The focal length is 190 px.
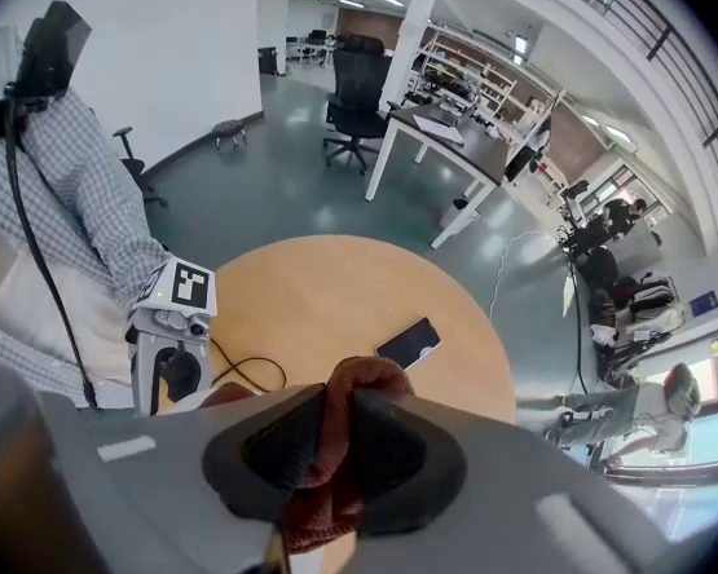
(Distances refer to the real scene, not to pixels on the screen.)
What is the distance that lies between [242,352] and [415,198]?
1.906 meters

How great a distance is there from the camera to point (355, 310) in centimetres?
43.5

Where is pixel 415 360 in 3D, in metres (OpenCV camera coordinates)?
(0.135, 0.170, 0.435)

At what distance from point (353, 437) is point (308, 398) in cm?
3.9

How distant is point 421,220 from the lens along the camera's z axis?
1.691 m

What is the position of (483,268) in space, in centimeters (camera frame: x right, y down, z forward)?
(119.8, -18.3, 172.9)

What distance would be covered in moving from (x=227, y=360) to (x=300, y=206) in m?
1.377

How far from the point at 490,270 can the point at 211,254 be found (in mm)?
2423

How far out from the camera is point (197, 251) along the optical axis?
3.717 feet

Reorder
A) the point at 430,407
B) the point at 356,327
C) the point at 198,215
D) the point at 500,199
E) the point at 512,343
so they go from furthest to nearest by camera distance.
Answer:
the point at 500,199
the point at 512,343
the point at 198,215
the point at 356,327
the point at 430,407

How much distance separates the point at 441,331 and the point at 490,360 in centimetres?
20.3

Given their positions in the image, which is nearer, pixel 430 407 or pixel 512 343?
pixel 430 407

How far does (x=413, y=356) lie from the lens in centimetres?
43.6

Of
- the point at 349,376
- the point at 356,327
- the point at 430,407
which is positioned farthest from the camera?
the point at 356,327

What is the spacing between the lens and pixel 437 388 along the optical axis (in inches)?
16.79

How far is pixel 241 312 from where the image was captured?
36.6 cm

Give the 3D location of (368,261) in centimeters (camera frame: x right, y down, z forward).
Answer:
(2.3, -6.3, 48.6)

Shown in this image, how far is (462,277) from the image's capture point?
1.616m

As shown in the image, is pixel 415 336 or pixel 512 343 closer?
pixel 415 336

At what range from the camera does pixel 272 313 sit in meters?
0.383

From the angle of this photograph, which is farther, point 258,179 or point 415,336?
point 258,179

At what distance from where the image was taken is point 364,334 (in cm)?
42.3

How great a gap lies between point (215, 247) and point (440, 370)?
1514mm
